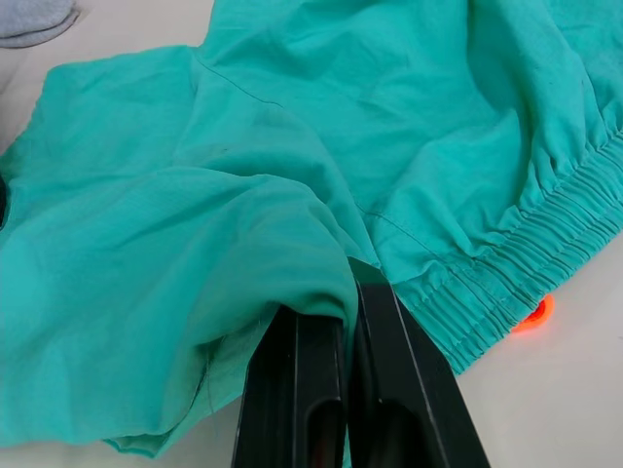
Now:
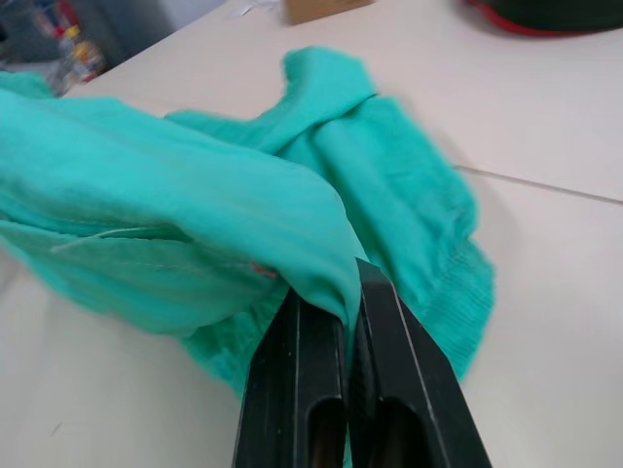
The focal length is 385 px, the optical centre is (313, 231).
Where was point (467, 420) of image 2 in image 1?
on the gripper
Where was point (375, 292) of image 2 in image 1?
on the gripper
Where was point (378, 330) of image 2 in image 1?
on the gripper
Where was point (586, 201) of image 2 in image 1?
out of view
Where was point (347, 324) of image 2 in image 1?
on the gripper
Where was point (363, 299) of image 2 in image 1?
on the gripper
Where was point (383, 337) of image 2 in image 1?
on the gripper
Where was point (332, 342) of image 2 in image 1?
on the gripper
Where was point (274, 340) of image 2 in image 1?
on the gripper
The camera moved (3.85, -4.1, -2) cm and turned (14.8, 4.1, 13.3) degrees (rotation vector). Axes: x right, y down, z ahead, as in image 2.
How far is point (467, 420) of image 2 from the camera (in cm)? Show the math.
Match in image 1: it moves with the camera, so can't triangulate
Estimated depth ≈ 5.6 cm
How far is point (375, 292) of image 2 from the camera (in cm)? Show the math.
Match in image 1: it moves with the camera, so can't triangulate
Estimated depth ≈ 6.9 cm
